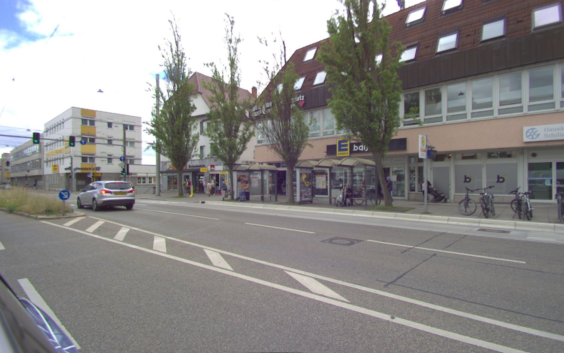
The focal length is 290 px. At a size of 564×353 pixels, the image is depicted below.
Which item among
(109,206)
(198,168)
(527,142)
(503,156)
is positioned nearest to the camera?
(109,206)

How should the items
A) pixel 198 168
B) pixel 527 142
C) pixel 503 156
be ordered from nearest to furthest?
pixel 527 142 < pixel 503 156 < pixel 198 168

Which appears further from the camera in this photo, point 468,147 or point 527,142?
point 468,147

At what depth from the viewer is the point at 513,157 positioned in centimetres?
1623

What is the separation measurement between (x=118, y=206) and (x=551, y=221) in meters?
17.6

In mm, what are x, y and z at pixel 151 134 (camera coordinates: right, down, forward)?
(-12167, -3872, 28342)

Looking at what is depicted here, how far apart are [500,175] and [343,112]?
33.2ft

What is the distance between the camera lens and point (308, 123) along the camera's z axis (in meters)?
24.3

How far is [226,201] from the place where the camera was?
22996 mm

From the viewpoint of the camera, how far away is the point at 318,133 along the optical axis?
939 inches

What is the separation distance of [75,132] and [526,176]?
6302cm

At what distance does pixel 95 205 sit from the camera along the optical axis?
46.8 ft

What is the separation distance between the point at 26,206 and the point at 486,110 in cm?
2321

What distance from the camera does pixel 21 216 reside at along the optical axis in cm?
1239

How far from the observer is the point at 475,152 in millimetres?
17422

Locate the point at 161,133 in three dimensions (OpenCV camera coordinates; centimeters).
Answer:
(-1118, -391, 2826)

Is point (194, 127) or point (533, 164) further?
point (194, 127)

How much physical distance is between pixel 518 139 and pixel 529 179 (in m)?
2.35

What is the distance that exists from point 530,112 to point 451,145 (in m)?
3.81

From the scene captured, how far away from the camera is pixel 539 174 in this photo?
15.5 m

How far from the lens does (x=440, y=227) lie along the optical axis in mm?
9468

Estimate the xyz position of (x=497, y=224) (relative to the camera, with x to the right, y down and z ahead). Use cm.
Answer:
(759, 162, 1012)

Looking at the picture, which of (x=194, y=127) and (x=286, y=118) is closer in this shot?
(x=286, y=118)
